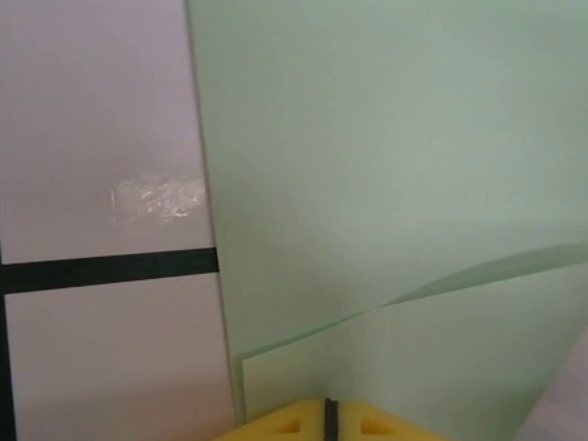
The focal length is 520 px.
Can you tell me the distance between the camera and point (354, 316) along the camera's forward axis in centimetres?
9.6

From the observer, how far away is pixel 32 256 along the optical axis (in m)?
0.07

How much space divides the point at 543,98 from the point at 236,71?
0.07 metres

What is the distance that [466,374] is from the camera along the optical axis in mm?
111

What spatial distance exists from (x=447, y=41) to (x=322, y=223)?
4.4cm

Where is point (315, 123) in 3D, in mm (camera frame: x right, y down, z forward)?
(4, -16, 89)

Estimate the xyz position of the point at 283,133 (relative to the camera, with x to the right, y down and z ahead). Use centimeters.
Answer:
(-0.2, -1.4, 8.6)

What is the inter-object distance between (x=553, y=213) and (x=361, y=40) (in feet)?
0.21

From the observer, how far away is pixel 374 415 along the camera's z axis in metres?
0.08

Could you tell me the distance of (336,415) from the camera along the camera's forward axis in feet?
0.27

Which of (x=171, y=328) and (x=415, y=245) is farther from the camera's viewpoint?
(x=415, y=245)

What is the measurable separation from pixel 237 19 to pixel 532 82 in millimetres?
69

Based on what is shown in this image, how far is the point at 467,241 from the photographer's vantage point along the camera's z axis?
108 mm

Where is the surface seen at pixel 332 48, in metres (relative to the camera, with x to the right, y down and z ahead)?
(0.007, -0.029, 0.089)

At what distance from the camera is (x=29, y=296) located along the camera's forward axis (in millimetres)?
71

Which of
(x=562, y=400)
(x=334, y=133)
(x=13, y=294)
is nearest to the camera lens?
(x=13, y=294)

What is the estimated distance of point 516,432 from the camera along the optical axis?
12.1 cm

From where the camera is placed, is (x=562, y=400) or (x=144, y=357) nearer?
(x=144, y=357)

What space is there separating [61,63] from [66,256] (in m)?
0.03

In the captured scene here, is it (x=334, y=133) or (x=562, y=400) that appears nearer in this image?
(x=334, y=133)

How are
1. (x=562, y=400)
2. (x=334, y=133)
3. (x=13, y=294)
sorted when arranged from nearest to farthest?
(x=13, y=294) → (x=334, y=133) → (x=562, y=400)

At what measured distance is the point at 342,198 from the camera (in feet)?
0.30
